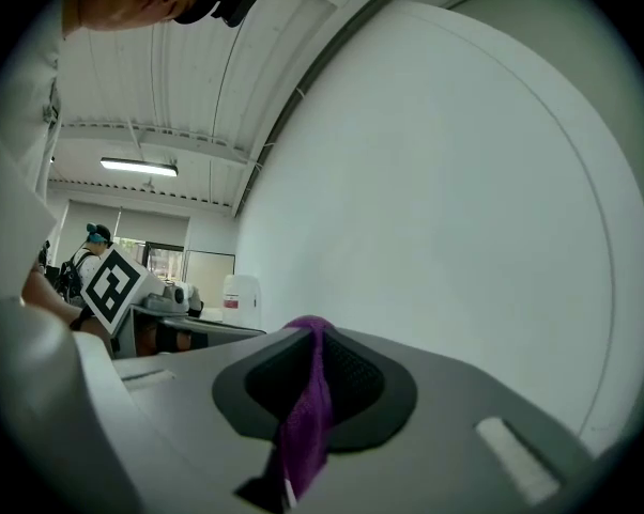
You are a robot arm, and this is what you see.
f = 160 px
> Depth estimate for pixel (218, 275), please.
A. 0.8 metres B. 2.1 metres C. 3.3 metres D. 1.3 metres
C. 3.3 metres
> Report the point-to-point distance between pixel (451, 161) and pixel (218, 275).
A. 2.0 metres B. 7.8 metres C. 4.0 metres
C. 4.0 metres
> Need to know if pixel (451, 161) is further from the camera than pixel (254, 188).
A. Yes B. No
B. No
> Estimate the distance between the camera and pixel (450, 276).
A. 0.1 metres B. 0.2 metres
B. 0.2 metres
> Looking at this photo, what's the depth of pixel (209, 185)?
A. 2.7 metres B. 1.3 metres C. 5.8 metres
A. 2.7 metres
